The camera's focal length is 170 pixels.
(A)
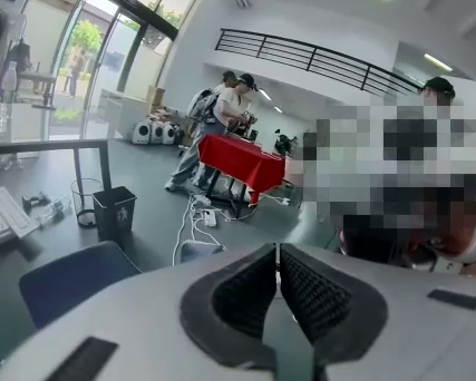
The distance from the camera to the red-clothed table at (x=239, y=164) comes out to 161 cm.
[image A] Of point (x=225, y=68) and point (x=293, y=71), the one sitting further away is point (x=225, y=68).
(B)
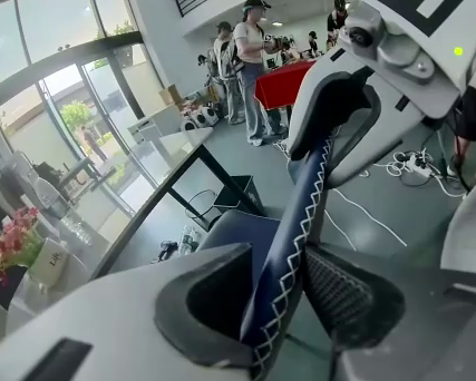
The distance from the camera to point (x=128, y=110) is 334 cm.
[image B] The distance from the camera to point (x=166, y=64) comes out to 347 cm.
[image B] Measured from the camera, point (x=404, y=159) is 88 cm away.
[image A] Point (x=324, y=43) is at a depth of 302 cm.
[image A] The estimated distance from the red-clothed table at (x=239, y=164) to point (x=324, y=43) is 450 cm.
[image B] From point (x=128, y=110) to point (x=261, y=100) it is 345 cm.
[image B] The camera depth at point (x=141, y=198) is 45 cm.
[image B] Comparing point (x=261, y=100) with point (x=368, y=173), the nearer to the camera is point (x=368, y=173).
